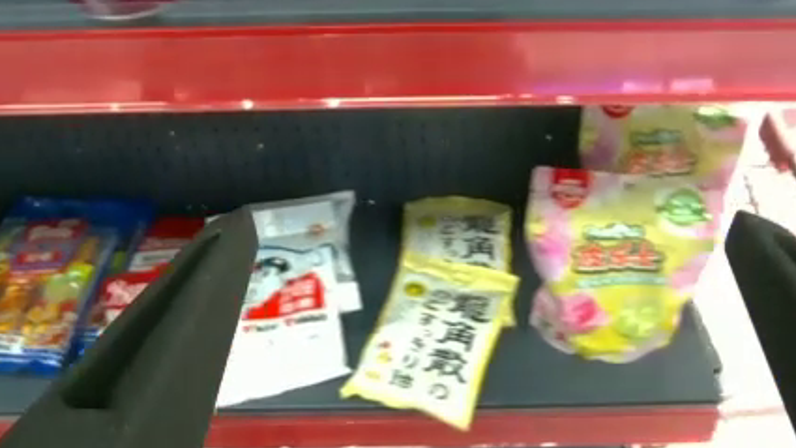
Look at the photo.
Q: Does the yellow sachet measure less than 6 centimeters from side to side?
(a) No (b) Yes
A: (a)
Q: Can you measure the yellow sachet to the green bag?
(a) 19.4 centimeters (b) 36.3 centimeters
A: (a)
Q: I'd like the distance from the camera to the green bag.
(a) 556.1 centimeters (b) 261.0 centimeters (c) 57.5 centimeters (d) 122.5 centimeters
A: (c)
